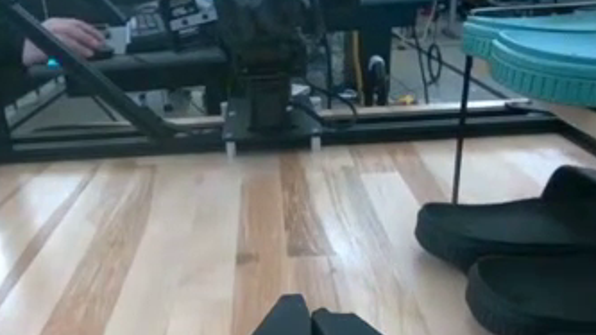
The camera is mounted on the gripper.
**What's the distance to the point at <15, 61> from the camera position (centimetres)? Digits only.**
74.7

**What's the distance to the point at <552, 27> from the camera position (centimetres)? Digits only.**
39.4

**What's the distance to the point at <552, 122> from the camera position (centimetres)? Digits only.**
79.2

**What's the distance to the point at <126, 106> from the camera position (centimetres)? Digits only.**
72.9

**What's the distance to the point at <144, 171> from the camera position (centimetres)? Digits only.**
69.6

**What's the distance to the point at <215, 319> from the camera position (centimetres)? Digits only.**
40.0

**Give me the depth of the point at <185, 56>. Report lengths in centimetres. Digits only.**
110.6

